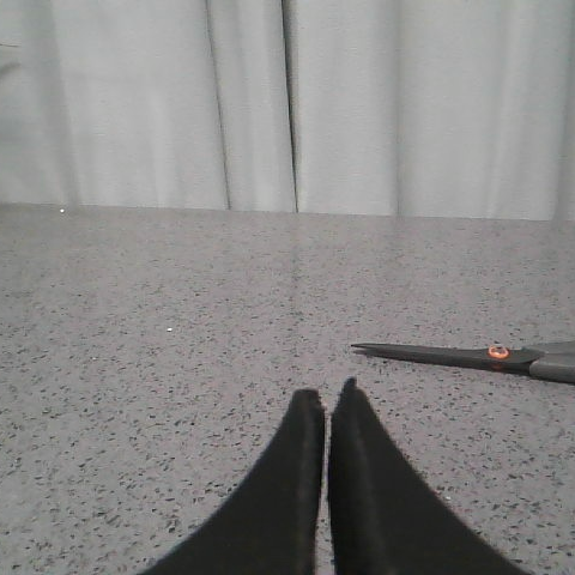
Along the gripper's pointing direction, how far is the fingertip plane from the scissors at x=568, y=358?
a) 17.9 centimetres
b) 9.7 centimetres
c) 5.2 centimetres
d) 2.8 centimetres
a) 17.9 centimetres
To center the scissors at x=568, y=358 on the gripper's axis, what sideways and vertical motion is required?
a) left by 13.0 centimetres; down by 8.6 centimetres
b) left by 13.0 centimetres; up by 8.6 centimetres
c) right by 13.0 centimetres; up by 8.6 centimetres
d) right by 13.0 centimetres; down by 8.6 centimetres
d) right by 13.0 centimetres; down by 8.6 centimetres
